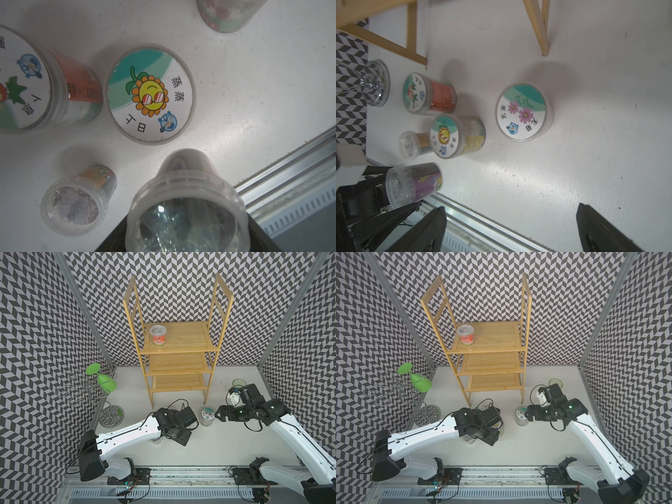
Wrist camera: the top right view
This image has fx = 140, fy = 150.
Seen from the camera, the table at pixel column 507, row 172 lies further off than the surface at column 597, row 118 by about 6.5cm.
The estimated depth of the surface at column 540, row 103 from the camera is 19.4cm.
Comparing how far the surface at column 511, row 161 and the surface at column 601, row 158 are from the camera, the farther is the surface at column 511, row 161.
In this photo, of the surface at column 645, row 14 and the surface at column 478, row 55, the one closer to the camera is the surface at column 645, row 14.
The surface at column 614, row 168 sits 23.1cm from the camera.
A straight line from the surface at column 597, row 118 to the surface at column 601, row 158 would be 6.4cm long.
